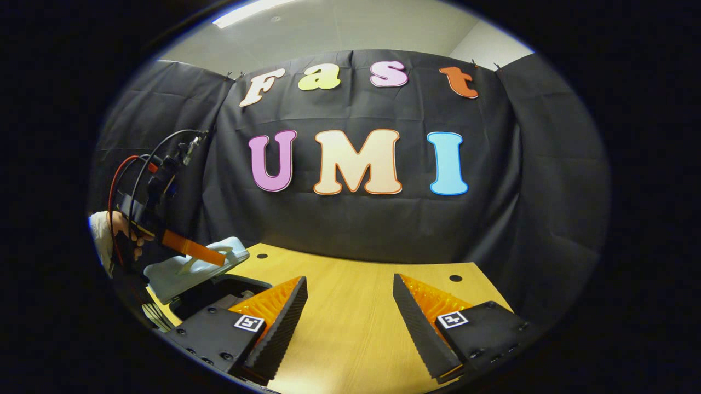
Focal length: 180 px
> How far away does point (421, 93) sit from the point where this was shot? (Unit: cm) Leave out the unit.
63.4
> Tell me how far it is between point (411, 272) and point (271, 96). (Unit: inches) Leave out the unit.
49.8
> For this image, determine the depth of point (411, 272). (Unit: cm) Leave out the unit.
66.1
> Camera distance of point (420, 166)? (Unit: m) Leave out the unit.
0.669
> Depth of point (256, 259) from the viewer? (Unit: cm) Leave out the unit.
70.4
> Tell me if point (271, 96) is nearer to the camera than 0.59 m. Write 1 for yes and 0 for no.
0
